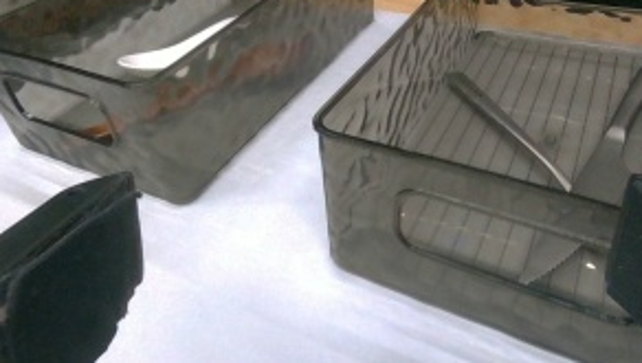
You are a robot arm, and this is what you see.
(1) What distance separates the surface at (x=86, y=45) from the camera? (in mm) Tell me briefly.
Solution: The depth of the surface at (x=86, y=45) is 340 mm.
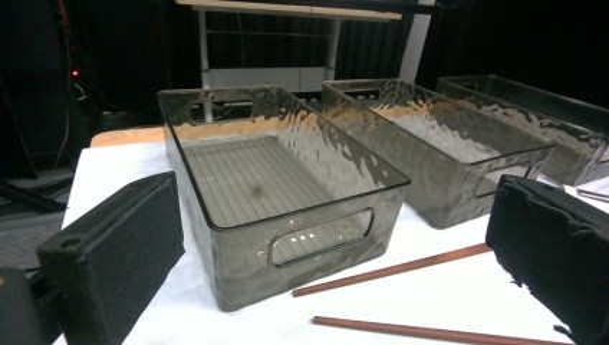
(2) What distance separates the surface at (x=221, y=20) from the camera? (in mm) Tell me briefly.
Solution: The depth of the surface at (x=221, y=20) is 1775 mm.
